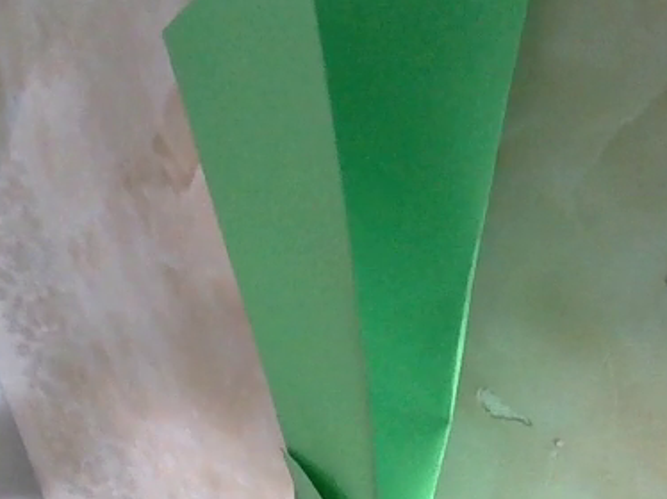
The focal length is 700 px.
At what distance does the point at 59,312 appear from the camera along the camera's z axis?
15.64 inches

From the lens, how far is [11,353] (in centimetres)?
55.6

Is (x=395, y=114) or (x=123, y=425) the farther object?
(x=123, y=425)

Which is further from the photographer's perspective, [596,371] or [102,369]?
[102,369]

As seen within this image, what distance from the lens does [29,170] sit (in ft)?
1.19

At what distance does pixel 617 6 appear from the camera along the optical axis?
99 millimetres

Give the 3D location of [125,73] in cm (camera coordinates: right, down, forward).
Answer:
(-6.7, -5.7, 23.6)

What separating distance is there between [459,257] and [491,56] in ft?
0.12

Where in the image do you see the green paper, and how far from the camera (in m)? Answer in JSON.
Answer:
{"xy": [407, 138], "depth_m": 0.127}

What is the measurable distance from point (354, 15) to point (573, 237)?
54 millimetres

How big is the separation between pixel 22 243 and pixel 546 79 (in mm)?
378

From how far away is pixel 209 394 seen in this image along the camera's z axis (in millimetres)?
259

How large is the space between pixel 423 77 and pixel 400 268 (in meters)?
0.04

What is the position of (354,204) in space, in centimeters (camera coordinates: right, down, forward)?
(0.4, -0.9, 13.6)

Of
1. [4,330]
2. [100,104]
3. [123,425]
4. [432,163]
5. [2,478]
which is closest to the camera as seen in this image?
[432,163]

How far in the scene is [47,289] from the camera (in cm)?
40.8

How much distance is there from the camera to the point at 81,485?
0.50 m

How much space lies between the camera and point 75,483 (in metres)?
0.51
